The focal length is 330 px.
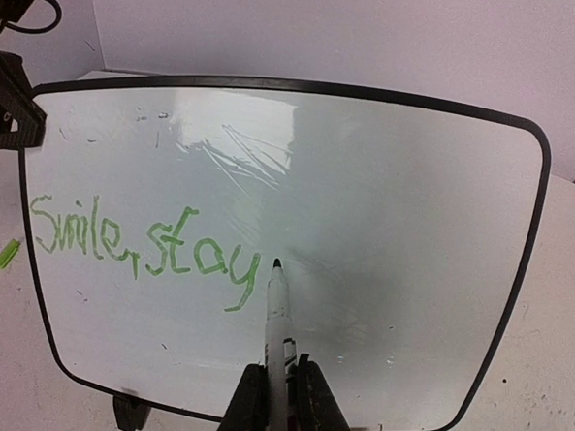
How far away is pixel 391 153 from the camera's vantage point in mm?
140

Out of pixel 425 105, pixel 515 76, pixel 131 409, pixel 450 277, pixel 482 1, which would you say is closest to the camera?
pixel 425 105

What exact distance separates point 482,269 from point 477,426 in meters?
0.160

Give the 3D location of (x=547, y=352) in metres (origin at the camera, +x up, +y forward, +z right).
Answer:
(-0.135, 0.242, 0.258)

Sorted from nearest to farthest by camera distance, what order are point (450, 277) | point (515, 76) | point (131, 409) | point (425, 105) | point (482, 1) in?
point (425, 105)
point (450, 277)
point (131, 409)
point (482, 1)
point (515, 76)

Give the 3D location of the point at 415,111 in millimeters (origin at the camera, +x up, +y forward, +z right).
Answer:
(45, 134, 56)

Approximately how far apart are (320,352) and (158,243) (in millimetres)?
103

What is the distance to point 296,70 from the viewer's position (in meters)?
0.588

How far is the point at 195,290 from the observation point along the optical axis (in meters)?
0.165

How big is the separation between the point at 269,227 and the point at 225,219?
21 mm

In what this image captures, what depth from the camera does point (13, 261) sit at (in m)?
0.290

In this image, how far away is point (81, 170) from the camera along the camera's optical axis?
15.2cm

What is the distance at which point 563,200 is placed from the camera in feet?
1.345

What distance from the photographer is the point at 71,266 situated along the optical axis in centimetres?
16.8

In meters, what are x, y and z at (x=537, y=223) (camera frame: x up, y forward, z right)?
(-0.004, 0.143, 0.133)

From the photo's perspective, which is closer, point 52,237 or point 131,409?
point 52,237

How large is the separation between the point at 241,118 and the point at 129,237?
84mm

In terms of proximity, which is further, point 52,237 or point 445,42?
point 445,42

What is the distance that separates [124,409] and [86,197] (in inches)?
5.71

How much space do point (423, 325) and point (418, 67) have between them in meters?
0.473

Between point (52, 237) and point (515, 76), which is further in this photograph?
point (515, 76)

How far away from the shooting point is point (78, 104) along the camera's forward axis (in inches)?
5.57

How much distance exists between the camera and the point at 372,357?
0.169 metres
